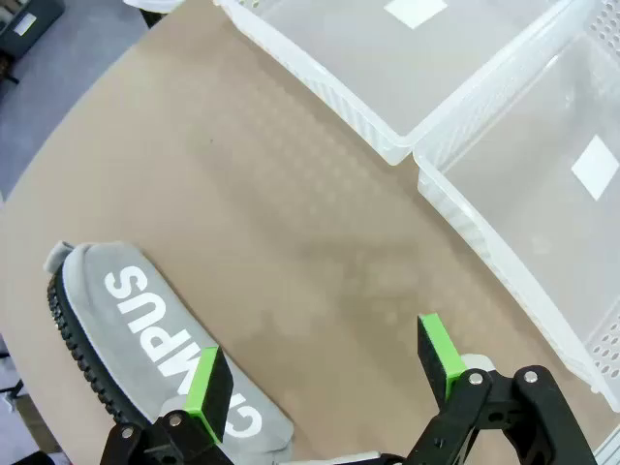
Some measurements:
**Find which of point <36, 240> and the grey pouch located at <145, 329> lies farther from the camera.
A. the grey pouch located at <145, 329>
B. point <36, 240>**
B

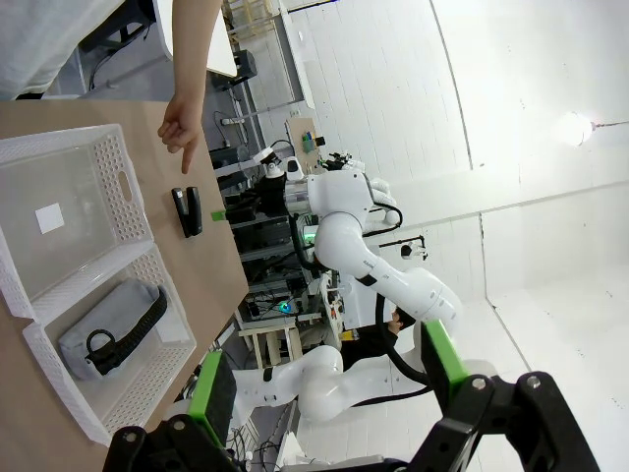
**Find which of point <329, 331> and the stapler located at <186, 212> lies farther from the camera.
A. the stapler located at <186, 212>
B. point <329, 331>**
B

